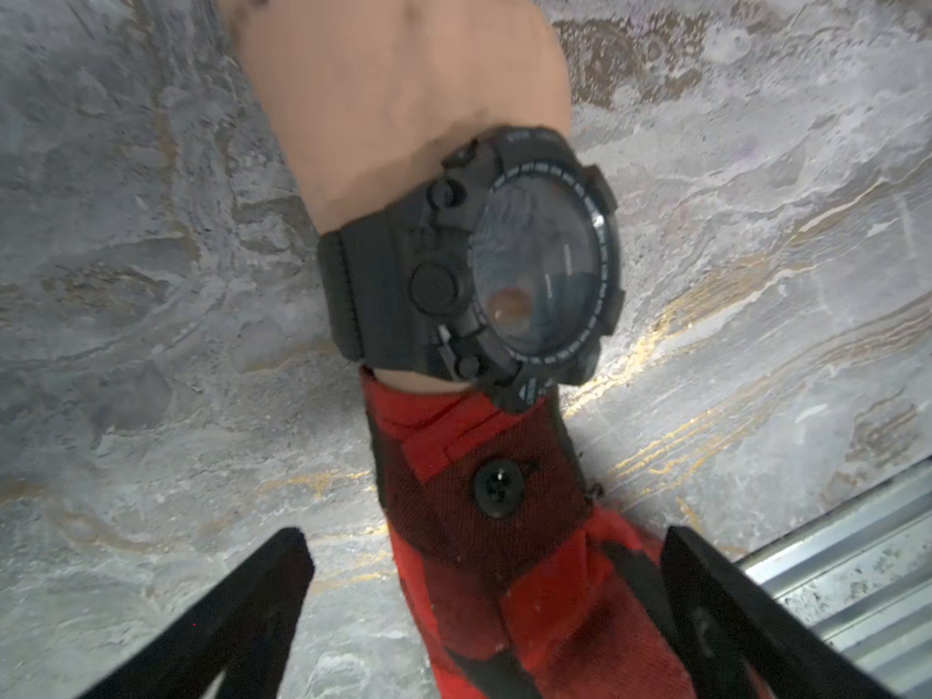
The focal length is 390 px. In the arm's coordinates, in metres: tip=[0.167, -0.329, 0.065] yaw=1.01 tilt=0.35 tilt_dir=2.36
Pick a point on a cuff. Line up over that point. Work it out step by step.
Cuff: at (479, 459)
Spot straight below the gripper: (486, 552)
Gap right in the image ≈ -0.001 m
Gap up in the image ≈ 0.023 m
Image right, in the arm's axes = (cos(yaw), sin(yaw)) = (cos(1.01), sin(1.01)) = (0.532, 0.847)
Image up, in the arm's axes = (-sin(yaw), cos(yaw)) = (-0.847, 0.532)
Move = gap right × image right + gap up × image up = -0.001 × (0.532, 0.847) + 0.023 × (-0.847, 0.532) = (-0.020, 0.011) m
Target = tip + move = (0.167, -0.329) + (-0.020, 0.011) = (0.147, -0.318) m
Length of the move = √((-0.020)² + 0.011²) = 0.023 m
Already lined up (within 0.02 m)? 0.023 ≥ 0.02, so no
